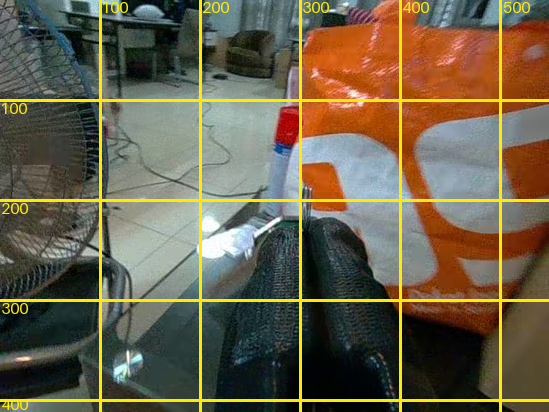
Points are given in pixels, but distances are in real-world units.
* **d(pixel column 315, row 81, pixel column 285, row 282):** 12.7 inches
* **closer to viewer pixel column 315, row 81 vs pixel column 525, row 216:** pixel column 525, row 216
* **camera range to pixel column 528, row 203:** 11.4 inches
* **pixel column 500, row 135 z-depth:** 10.9 inches
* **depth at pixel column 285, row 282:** 2.6 inches
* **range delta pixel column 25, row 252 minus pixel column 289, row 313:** 14.3 inches
